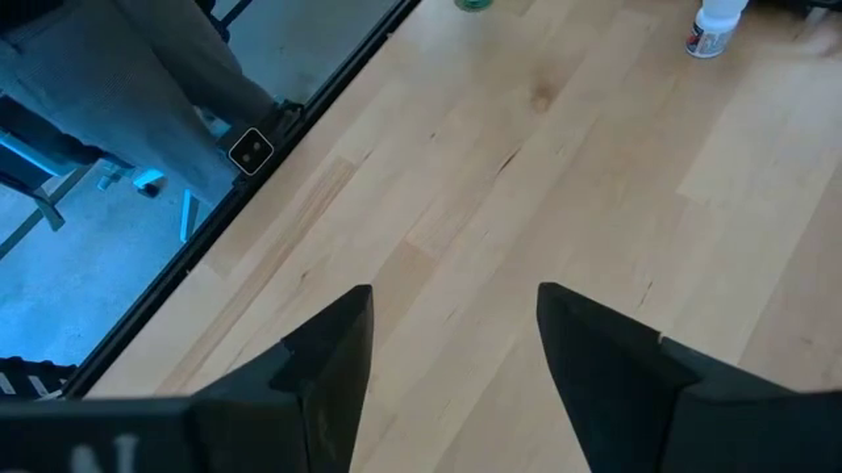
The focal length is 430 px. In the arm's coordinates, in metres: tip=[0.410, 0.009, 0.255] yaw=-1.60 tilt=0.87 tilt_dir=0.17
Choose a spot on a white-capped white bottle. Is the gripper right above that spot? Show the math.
White-capped white bottle: at (712, 20)
Going straight down, the gripper lands at: (506, 411)
Offset right in the image ~ 0.219 m
Offset up in the image ~ 0.324 m
Image right, in the arm's axes = (cos(yaw), sin(yaw)) = (cos(-1.60), sin(-1.60)) = (-0.029, -1.000)
Image up, in the arm's axes = (-sin(yaw), cos(yaw)) = (1.000, -0.029)
Move = offset right * image right + offset up * image up = 0.219 * (-0.029, -1.000) + 0.324 * (1.000, -0.029) = (0.318, -0.228) m
New position = tip + move = (0.410, 0.009) + (0.318, -0.228) = (0.728, -0.219) m
Length of the move = sqrt(0.318**2 + (-0.228)**2) = 0.391 m
Lined up (within 0.02 m)? 0.391 >= 0.02, so no
